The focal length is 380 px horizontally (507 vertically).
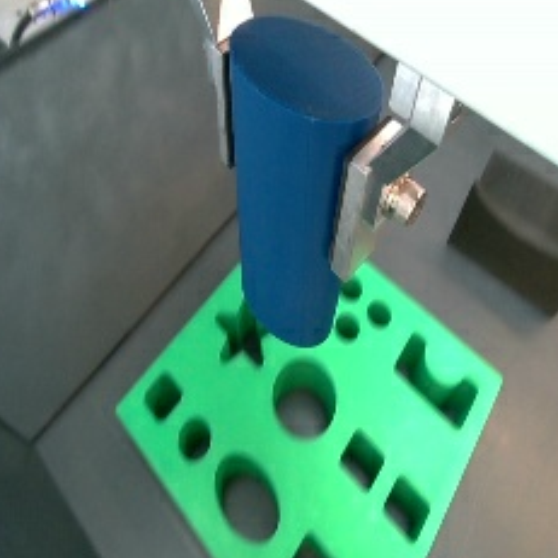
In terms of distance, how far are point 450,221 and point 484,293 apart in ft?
0.259

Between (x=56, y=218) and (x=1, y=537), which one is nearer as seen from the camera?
(x=1, y=537)

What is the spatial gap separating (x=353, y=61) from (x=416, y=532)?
0.261 meters

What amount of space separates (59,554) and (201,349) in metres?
0.154

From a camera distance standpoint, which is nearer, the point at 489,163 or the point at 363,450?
the point at 363,450

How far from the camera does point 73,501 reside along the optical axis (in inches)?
12.73

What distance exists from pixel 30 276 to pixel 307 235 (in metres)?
0.304

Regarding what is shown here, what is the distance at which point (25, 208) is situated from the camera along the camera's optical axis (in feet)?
1.084

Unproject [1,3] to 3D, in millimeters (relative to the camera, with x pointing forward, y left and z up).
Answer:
(675, 514, 382)

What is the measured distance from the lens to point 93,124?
0.360 meters

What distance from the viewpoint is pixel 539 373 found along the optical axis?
0.377 metres

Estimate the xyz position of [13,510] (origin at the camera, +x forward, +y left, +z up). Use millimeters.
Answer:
(268, 193, -127)

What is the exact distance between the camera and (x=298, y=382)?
35.9cm

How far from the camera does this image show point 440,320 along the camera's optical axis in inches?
15.79

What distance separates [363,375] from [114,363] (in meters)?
0.244

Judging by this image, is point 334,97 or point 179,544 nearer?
point 334,97

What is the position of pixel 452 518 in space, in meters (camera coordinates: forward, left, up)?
(0.321, -0.146, -0.151)

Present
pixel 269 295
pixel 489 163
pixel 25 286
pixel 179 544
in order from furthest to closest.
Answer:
1. pixel 489 163
2. pixel 25 286
3. pixel 179 544
4. pixel 269 295

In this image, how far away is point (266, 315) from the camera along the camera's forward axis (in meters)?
0.176

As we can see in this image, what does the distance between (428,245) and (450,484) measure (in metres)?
0.219

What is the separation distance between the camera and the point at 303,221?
0.141 meters

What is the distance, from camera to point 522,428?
1.160 feet

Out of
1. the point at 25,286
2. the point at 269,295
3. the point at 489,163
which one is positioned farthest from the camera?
the point at 489,163
